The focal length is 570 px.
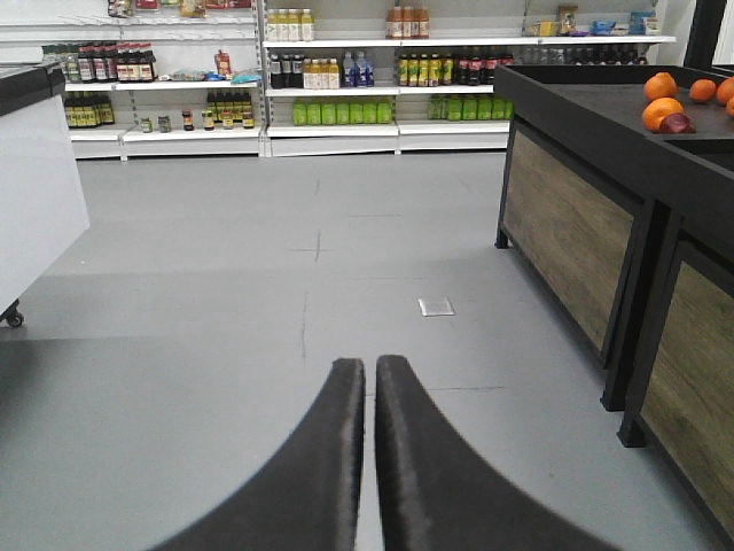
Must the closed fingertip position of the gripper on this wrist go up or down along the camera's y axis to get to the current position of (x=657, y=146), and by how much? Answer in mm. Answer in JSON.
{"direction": "up", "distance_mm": 254}

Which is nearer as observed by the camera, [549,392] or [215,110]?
[549,392]

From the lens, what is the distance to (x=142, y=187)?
3378mm

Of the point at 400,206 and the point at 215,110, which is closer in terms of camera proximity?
the point at 400,206

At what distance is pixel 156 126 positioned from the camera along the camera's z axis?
13.318 ft

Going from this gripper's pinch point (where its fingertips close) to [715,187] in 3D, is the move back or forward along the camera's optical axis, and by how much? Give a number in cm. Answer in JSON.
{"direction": "forward", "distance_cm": 86.5}

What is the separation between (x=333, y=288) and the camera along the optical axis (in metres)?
2.218

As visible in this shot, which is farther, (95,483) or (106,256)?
(106,256)

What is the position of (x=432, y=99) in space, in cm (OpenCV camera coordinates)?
(50.0, -116.2, 417.2)

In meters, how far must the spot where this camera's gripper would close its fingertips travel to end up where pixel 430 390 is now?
1.569

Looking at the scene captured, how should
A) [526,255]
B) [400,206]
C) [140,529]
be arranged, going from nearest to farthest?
1. [140,529]
2. [526,255]
3. [400,206]

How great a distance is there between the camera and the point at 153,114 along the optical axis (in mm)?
4158

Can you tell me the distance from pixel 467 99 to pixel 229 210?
204.4 centimetres

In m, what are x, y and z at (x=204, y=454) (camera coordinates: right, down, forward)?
(-0.400, 0.491, 1.434)

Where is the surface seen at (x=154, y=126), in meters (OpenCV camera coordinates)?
(-1.488, -0.929, 4.054)

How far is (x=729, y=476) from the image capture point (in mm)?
1029

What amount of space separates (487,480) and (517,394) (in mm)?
1637

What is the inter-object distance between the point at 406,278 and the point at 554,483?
1098mm

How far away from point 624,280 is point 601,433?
399 millimetres

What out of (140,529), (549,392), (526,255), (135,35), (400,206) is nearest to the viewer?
(140,529)

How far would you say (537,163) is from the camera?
2014 millimetres

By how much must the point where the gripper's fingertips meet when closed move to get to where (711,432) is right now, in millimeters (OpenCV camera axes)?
(654, 299, 960)

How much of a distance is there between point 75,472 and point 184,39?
3386mm

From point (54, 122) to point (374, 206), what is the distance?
168.3 cm

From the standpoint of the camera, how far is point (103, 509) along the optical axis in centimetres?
129.1

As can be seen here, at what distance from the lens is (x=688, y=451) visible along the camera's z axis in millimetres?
1157

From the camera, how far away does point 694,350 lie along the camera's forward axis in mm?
1123
